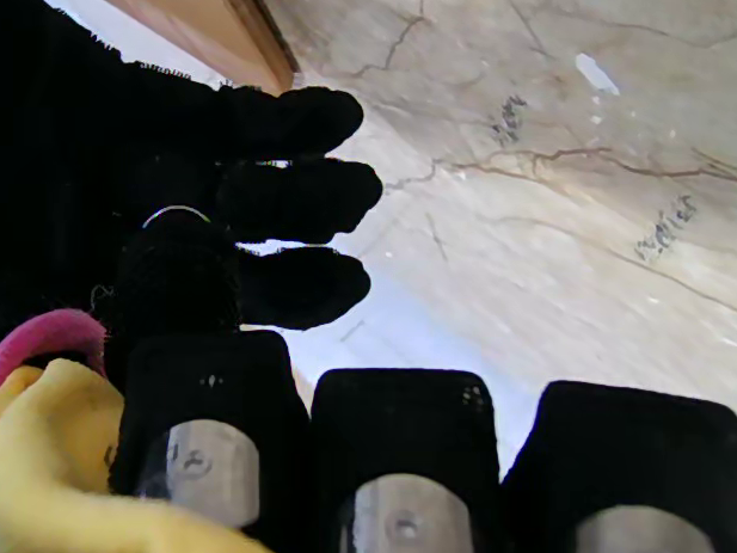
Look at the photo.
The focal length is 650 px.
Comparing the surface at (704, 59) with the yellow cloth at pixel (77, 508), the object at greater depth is the surface at (704, 59).
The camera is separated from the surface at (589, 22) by 6 inches.
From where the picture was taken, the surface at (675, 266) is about 8 inches away.
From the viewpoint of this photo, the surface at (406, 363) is 23 inches away.
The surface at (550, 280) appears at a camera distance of 12 inches.
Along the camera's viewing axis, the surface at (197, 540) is 3 inches out.
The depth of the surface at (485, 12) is 7 inches.
